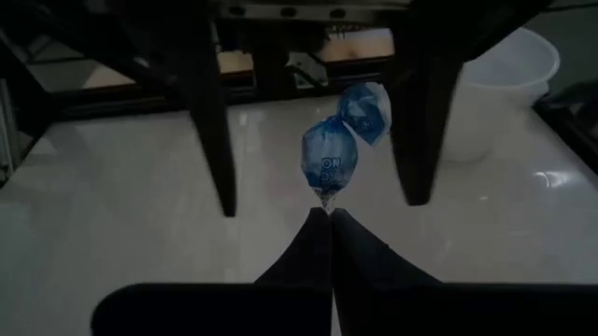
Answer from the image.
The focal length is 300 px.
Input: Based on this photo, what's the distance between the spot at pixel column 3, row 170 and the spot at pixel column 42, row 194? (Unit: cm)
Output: Just about 7.3 cm.
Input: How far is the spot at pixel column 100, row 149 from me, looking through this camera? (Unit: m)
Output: Roughly 0.432 m.
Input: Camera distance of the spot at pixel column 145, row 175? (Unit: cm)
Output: I'd estimate 39.2 cm.
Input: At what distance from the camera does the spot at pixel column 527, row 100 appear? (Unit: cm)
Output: The camera is 29.0 cm from the spot at pixel column 527, row 100.
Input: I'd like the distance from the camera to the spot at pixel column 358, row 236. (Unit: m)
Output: 0.082 m from the camera.
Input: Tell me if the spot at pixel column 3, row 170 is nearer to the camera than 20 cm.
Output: No.
